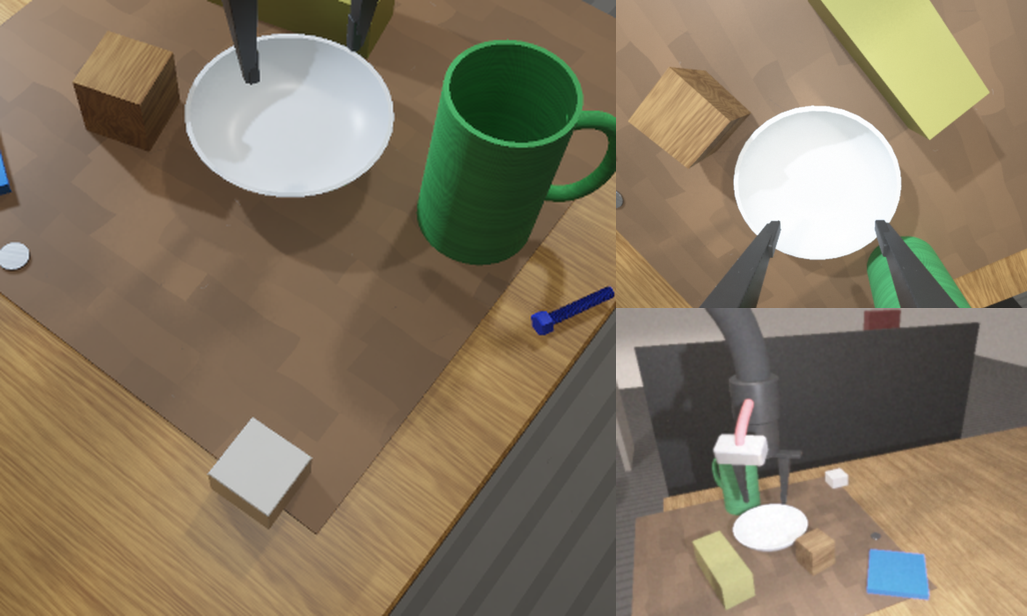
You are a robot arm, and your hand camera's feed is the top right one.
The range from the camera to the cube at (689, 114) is 15 cm.
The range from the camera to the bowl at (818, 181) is 21 cm.
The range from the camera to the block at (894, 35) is 14 cm.
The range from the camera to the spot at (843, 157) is 20 cm.
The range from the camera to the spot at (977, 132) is 20 cm.
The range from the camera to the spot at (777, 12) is 18 cm.
